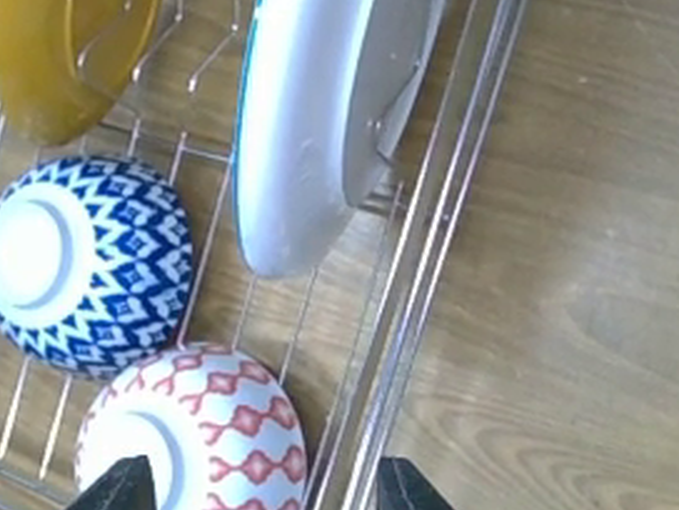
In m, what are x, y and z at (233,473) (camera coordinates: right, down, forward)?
(-0.045, 0.093, 0.410)

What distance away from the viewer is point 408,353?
0.459 metres

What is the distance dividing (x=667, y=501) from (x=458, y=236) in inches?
5.80

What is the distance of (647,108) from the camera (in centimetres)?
43.1

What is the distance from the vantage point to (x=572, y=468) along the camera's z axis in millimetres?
420

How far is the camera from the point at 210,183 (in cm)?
51.5

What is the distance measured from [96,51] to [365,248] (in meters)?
0.155

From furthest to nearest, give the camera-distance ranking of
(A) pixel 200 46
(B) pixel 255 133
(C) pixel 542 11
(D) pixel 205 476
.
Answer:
(A) pixel 200 46
(C) pixel 542 11
(D) pixel 205 476
(B) pixel 255 133

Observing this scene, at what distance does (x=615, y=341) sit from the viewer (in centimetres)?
42.1

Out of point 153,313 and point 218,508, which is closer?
point 218,508

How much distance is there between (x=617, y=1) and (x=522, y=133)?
0.069 meters

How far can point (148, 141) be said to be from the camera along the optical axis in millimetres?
536

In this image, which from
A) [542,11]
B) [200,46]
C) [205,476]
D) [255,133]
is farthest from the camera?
[200,46]

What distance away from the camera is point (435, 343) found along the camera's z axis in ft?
1.487

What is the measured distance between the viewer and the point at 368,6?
11.57 inches

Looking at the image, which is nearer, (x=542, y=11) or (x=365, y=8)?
(x=365, y=8)

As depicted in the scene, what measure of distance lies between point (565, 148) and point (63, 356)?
25.3cm

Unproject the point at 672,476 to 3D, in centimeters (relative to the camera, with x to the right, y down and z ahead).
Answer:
(13.8, 9.1, 40.3)

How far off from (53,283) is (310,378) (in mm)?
130

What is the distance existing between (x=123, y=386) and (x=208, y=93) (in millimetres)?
170

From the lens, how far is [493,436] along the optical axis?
43.6cm

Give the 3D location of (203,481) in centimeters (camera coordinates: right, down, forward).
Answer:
(-5.8, 9.6, 40.7)

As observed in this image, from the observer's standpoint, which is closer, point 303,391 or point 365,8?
point 365,8
